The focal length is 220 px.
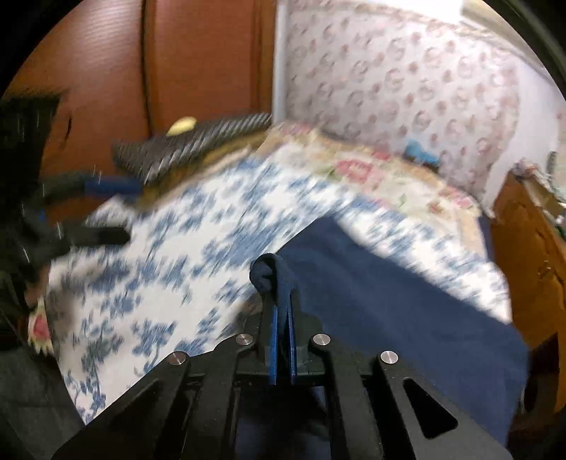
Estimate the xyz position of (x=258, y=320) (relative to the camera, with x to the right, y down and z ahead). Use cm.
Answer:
(-1.1, 3.4, 9.2)

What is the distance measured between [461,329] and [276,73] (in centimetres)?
240.2

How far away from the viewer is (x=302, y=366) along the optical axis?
0.07 m

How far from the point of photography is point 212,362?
0.07m

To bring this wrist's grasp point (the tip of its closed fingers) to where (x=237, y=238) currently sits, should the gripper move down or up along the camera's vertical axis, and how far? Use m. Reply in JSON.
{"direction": "up", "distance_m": 0.041}

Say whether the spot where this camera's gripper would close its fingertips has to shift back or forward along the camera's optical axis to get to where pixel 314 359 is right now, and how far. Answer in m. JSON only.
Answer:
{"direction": "back", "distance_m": 0.057}

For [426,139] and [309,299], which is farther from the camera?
[426,139]

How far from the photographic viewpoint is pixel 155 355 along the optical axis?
14.2 centimetres

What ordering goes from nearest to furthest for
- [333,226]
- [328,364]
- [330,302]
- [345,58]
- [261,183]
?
[328,364] < [330,302] < [333,226] < [261,183] < [345,58]

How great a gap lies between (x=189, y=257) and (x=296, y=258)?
11.1 centimetres

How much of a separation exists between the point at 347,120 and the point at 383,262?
1.95 meters

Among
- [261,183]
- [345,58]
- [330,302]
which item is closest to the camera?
[330,302]

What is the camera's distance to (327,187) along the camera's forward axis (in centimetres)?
32.4

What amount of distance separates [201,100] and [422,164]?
157.7cm

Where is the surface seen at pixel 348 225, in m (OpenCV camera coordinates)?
(0.080, -0.020, 0.262)

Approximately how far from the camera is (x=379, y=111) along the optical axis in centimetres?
153.7

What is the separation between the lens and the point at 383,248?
9.36 inches

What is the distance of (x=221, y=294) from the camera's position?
0.619ft

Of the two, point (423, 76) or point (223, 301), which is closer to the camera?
point (223, 301)

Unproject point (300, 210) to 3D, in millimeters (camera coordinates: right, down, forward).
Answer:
(22, -40, 279)

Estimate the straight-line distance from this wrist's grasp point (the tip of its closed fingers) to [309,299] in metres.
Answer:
0.06

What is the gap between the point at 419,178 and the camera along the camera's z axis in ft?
3.25

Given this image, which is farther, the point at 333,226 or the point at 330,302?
the point at 333,226

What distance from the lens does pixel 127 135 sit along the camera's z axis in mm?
626

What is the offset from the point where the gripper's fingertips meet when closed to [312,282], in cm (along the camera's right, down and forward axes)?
(2.5, -0.1, 6.7)

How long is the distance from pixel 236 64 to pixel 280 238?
1128 mm

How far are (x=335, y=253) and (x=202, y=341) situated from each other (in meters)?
0.15
